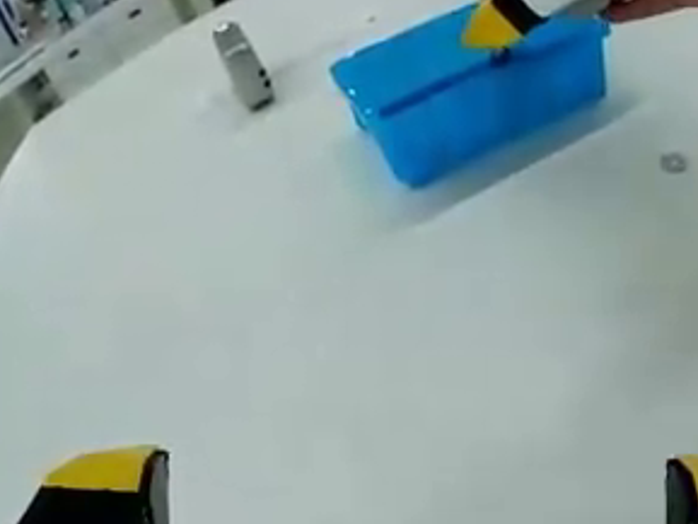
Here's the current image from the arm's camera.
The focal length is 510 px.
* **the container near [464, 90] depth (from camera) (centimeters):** 26.7
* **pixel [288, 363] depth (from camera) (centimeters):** 25.6
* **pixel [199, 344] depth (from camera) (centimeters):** 29.1
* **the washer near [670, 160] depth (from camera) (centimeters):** 23.9
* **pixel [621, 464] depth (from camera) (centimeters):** 15.7
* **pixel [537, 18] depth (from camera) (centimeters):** 22.7
